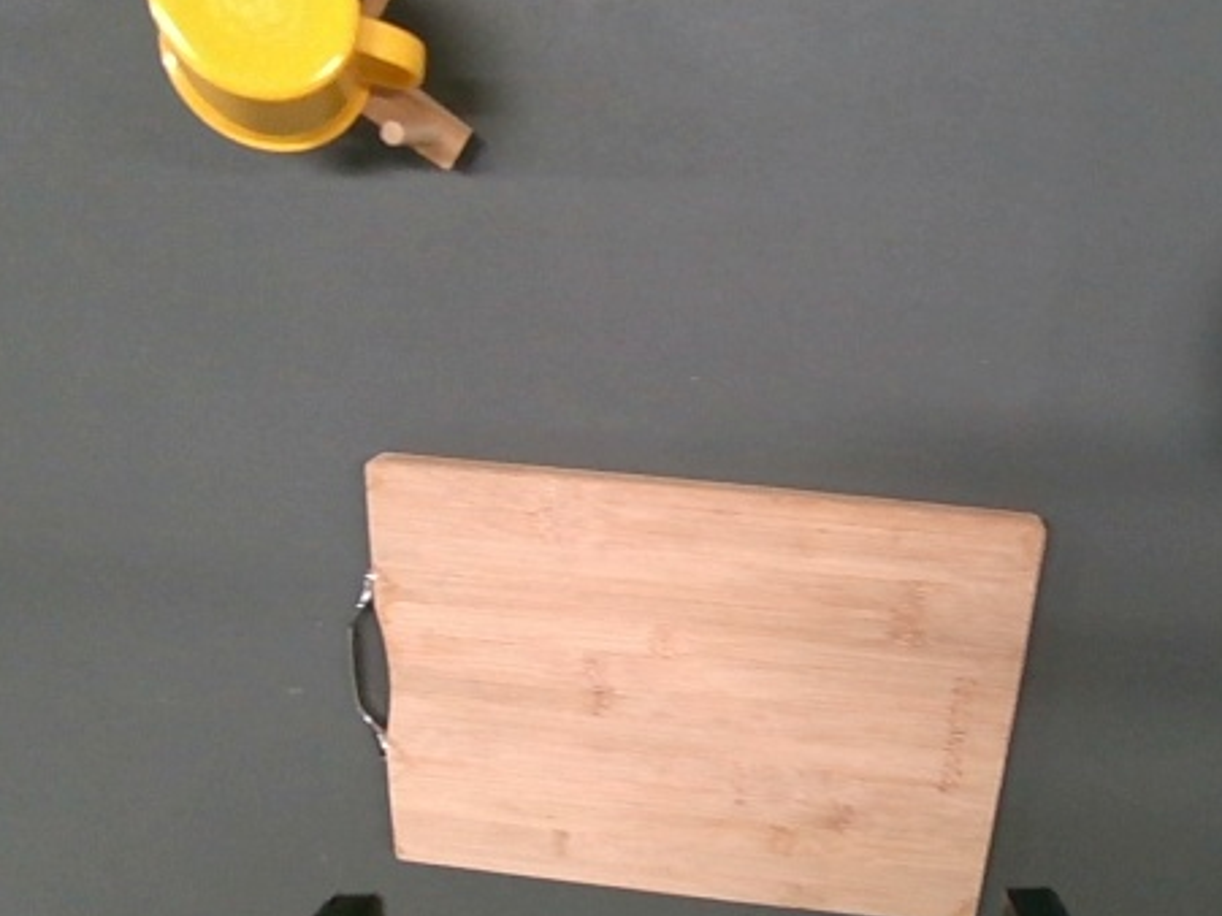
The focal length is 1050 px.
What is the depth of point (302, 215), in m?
0.484
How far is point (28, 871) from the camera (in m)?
0.638
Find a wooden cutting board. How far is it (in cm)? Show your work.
Location: (697, 695)
Opposite edges: (389, 661), (1015, 722)
Apparent size = √((1015 − 389)² + (722 − 661)²) = 629 px
Real size ≈ 32.7 cm
Distance from the camera = focal length × real size / apparent size = 1050 × 32.7 / 629 = 54.6 cm
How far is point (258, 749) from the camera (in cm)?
59.1
